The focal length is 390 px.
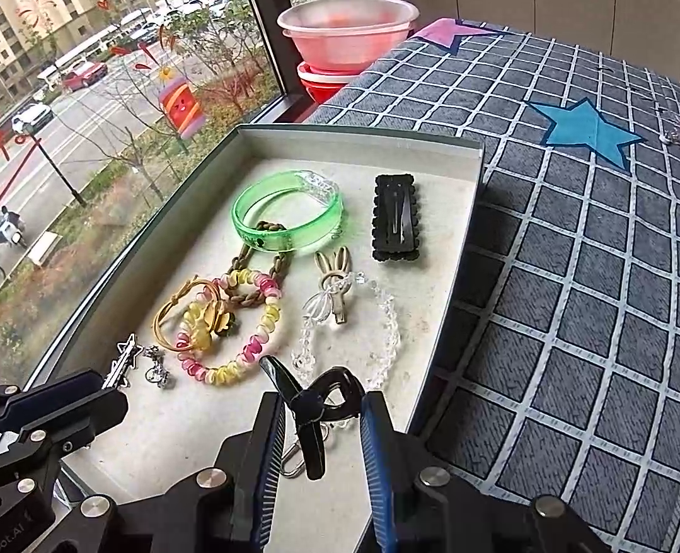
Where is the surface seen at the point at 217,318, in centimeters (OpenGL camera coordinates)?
(-7.2, -2.4, -22.0)

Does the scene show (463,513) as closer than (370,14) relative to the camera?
Yes

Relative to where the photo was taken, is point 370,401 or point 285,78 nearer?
point 370,401

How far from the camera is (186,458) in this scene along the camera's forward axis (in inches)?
7.02

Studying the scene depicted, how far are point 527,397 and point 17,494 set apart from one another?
218 millimetres

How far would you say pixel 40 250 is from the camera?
688 mm

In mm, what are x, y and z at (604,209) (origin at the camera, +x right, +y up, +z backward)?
(195, 53, -234)

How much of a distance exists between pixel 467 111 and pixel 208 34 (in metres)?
0.907

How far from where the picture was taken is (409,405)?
0.587 ft

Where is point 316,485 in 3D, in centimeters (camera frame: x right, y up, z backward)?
(-1.0, -9.7, -16.2)

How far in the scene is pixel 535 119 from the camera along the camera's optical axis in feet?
1.028

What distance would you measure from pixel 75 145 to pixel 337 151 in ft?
2.408

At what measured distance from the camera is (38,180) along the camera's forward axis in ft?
2.085

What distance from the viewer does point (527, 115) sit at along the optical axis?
31.9cm

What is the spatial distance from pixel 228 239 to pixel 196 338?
8.9cm

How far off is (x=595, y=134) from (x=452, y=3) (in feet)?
4.014

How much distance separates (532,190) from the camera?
0.837 ft

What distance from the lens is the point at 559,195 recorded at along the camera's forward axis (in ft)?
0.817

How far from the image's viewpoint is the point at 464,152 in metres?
0.254

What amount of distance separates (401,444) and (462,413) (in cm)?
9.7

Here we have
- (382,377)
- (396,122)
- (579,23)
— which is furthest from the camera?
(579,23)

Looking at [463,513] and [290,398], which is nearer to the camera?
[463,513]

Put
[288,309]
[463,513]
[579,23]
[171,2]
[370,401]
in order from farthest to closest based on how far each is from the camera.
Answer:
[579,23] > [171,2] > [288,309] > [370,401] > [463,513]
